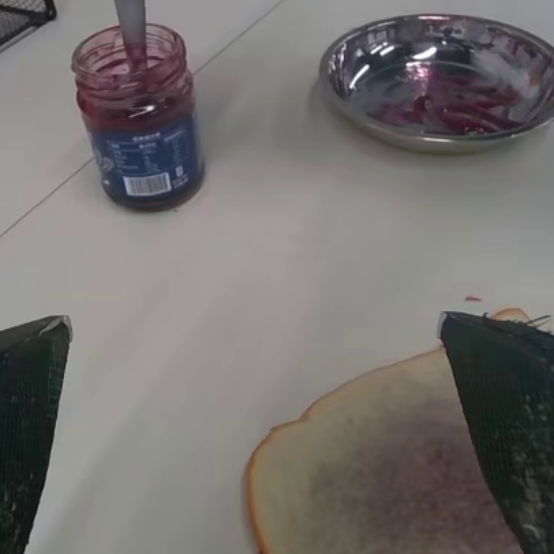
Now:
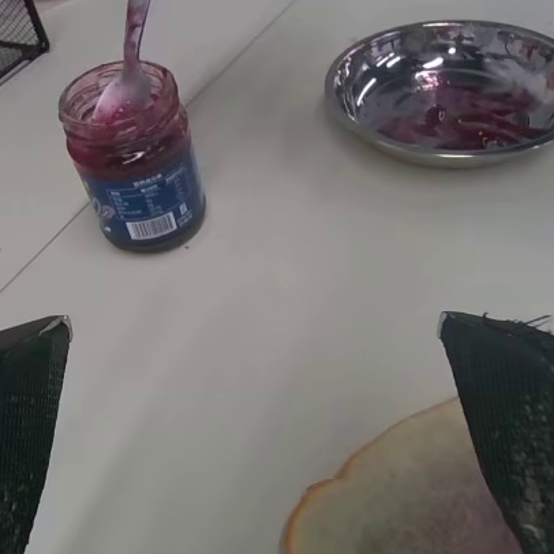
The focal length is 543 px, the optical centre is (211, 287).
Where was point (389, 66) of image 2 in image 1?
[382, 54]
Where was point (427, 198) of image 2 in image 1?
[408, 179]
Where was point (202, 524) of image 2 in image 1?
[173, 458]
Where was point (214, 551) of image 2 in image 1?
[182, 482]
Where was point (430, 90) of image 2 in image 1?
[420, 80]
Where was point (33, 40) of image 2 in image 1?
[41, 7]
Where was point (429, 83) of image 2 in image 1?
[419, 74]
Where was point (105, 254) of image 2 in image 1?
[105, 210]
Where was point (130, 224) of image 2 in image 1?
[127, 179]
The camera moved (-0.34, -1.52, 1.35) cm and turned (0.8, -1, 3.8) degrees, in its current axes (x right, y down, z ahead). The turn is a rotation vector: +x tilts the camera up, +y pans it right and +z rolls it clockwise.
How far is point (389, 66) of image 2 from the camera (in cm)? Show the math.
In image 1: (382, 54)
Lens distortion: small
With the camera's turn undone = (382, 54) rotated by (-0.8, 1, -3.8) degrees = (376, 51)
Disparity in y = 51 - 66 = -15 px
Pixels from centre = 51 - 287 = -236 px
Depth = (focal length · move down - pixels from centre · move ahead) / disparity = (543 · (-1.52) - (-236) · 1.35) / (-15) = (-825.36 - (-318.6)) / (-15) = -506.76 / (-15) = 33.8 cm
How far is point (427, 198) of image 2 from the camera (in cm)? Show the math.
In image 1: (408, 179)
Lens distortion: small
With the camera's turn undone = (408, 179) rotated by (-0.8, 1, -3.8) degrees = (411, 173)
Disparity in y = 173 - 198 = -25 px
Pixels from centre = 173 - 287 = -114 px
Depth = (focal length · move down - pixels from centre · move ahead) / disparity = (543 · (-1.52) - (-114) · 1.35) / (-25) = (-825.36 - (-153.9)) / (-25) = -671.46 / (-25) = 26.9 cm
